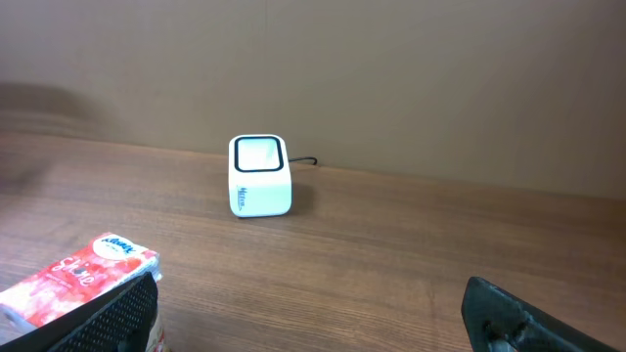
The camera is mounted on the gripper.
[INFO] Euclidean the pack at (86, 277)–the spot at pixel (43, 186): 455 mm
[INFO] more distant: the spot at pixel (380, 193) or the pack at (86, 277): The spot at pixel (380, 193)
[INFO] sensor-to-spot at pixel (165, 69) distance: 625 mm
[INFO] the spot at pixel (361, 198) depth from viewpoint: 527 mm
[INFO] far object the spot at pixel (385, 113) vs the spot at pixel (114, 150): The spot at pixel (114, 150)
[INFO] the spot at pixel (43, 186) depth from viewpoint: 528 mm
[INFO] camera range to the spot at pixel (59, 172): 579 mm
